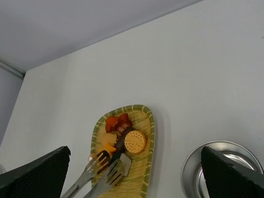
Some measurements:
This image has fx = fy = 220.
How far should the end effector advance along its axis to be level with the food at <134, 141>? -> I'd say 18.1cm.
